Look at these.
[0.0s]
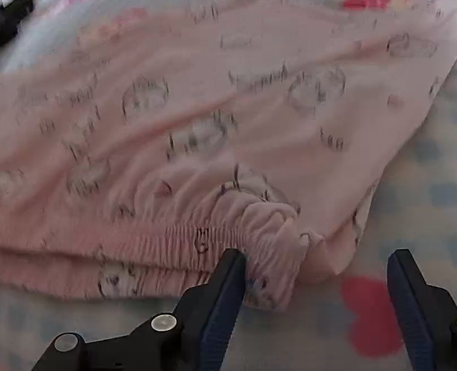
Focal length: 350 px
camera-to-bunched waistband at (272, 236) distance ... 12.6cm.
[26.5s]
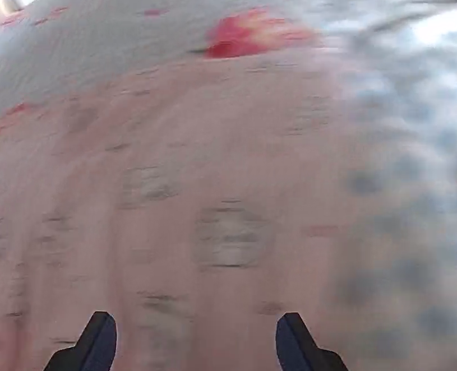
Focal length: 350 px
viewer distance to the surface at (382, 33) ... 28.6cm.
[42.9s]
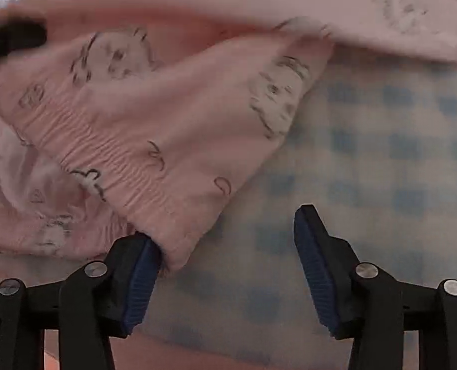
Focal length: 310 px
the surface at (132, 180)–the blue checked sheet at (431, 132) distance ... 13.6cm.
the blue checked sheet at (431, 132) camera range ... 12.5cm.
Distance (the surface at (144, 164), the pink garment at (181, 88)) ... 3.5cm.
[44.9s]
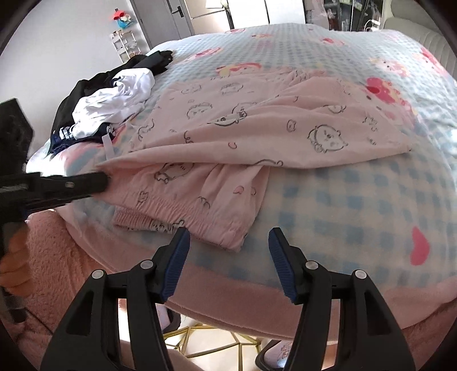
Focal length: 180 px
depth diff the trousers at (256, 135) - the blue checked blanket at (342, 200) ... 3.2cm.
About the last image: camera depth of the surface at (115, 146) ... 24.9cm.
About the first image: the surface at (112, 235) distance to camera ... 16.4cm.
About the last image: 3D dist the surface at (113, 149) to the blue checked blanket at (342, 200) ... 31.5cm.
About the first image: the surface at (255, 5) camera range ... 34.6cm.
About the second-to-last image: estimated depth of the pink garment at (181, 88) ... 12.0cm.
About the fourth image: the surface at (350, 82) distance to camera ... 24.5cm.
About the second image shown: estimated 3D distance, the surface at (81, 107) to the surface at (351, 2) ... 33.6cm.
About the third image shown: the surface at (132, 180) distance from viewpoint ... 10.8cm.
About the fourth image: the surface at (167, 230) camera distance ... 14.7cm.
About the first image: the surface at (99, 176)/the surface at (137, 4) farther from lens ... The surface at (137, 4).
